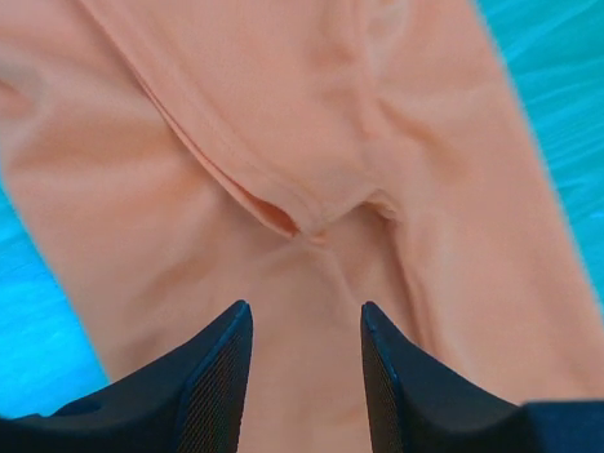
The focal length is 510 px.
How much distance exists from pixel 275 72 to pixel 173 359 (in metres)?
0.170

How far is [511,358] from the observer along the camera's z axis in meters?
0.249

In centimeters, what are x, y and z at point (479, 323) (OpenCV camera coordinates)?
(8.9, 4.9, 24.7)

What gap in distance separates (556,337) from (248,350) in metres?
0.189

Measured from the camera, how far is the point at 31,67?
0.217 metres

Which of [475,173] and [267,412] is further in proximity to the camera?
[475,173]

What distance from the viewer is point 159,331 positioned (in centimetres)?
21.7

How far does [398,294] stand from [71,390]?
0.489 feet

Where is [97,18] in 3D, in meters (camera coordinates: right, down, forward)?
(-0.088, -0.090, 0.225)

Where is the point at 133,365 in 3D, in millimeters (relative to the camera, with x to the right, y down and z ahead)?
(-71, 59, 214)

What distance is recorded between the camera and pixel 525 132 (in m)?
0.263

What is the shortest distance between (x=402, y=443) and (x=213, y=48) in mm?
207

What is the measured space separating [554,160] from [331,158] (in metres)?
0.123

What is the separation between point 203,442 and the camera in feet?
0.288

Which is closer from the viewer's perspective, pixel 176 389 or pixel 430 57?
pixel 176 389

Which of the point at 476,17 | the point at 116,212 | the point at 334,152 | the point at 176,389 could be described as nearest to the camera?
the point at 176,389

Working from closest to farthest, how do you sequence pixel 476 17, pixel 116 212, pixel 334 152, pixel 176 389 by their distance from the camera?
pixel 176 389
pixel 116 212
pixel 334 152
pixel 476 17

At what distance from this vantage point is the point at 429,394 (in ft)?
0.258

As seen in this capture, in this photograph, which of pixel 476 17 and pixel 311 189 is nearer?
pixel 311 189

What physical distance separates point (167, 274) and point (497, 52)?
0.201 metres

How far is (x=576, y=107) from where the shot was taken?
0.887ft

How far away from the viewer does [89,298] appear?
0.213m

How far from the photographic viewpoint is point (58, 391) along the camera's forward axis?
20.8cm
